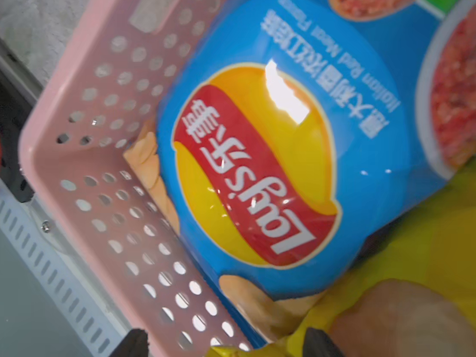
how far to the pink basket at (93, 110) from the fingertips
A rough figure will do. Spell it out.
Fourteen centimetres
